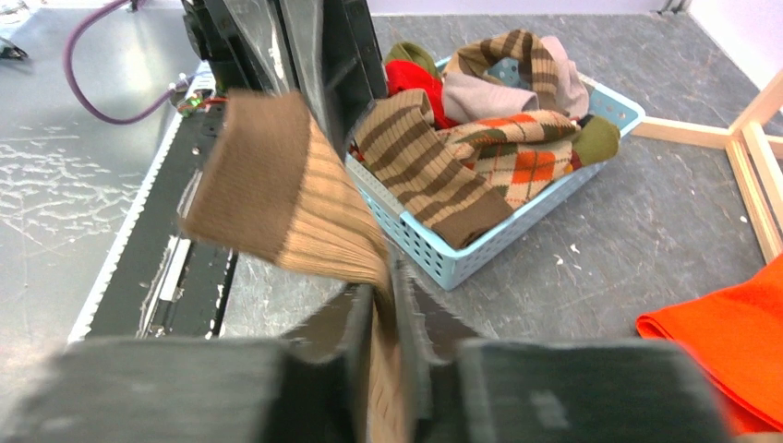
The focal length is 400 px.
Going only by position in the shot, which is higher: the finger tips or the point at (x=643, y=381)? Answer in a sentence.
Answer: The finger tips are higher in the shot.
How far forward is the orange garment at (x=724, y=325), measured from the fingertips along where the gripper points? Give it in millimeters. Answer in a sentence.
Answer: In the gripper's forward direction, the gap from the tips to the orange garment at (x=724, y=325) measures 66 mm.
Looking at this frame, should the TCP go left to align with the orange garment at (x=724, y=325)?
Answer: No.
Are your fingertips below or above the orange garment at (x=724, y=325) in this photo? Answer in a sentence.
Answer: In the photo, the fingertips are above the orange garment at (x=724, y=325).
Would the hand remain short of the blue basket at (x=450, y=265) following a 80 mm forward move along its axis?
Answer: Yes.
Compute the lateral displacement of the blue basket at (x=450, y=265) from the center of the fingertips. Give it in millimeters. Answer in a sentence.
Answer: The left/right displacement of the blue basket at (x=450, y=265) relative to the tool tip is 52 mm to the right.
